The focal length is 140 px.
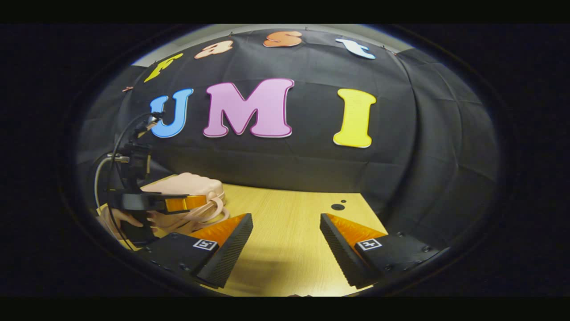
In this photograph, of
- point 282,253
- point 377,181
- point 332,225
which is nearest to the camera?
point 332,225

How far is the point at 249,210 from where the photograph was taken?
472 mm

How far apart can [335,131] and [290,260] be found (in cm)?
51.8

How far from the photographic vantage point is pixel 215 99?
1.418 feet

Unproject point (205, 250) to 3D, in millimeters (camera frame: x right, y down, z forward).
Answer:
(-51, 58, 58)

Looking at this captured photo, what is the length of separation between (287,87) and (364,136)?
38.5cm

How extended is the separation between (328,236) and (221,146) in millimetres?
566

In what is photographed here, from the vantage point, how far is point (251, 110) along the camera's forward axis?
459 millimetres

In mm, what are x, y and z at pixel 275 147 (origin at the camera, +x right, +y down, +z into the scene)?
(-39, -105, 528)

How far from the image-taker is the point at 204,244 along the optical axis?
0.213ft

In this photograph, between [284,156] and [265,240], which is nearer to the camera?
[265,240]

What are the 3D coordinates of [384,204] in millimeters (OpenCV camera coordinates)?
(619, 234, 632)

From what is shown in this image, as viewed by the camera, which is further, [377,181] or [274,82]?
[377,181]

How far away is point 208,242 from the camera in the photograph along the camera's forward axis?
69 mm

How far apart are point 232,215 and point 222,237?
38.6cm

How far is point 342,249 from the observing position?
7.5 centimetres

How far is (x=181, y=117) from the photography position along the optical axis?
0.46 m

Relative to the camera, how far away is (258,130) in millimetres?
495

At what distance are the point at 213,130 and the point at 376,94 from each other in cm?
76.8

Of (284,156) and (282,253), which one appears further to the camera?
(284,156)

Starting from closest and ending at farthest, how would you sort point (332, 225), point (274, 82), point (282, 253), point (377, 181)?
point (332, 225), point (282, 253), point (274, 82), point (377, 181)

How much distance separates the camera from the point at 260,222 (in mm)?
409

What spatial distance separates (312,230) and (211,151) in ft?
1.83
